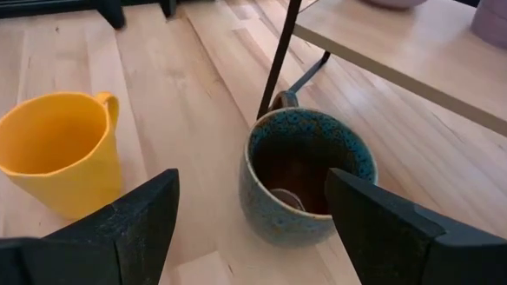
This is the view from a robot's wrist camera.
> How far would the fingers have to move in a straight line to touch the dark teal-glazed mug? I need it in mm. Answer in a sentence.
Measured at the fingertips, my distance to the dark teal-glazed mug is 164 mm.
> What is the distance that the fingertips are from the handle at x=285, y=101? I need it in mm. Answer in a sentence.
From the fingertips, the distance to the handle at x=285, y=101 comes to 175 mm.
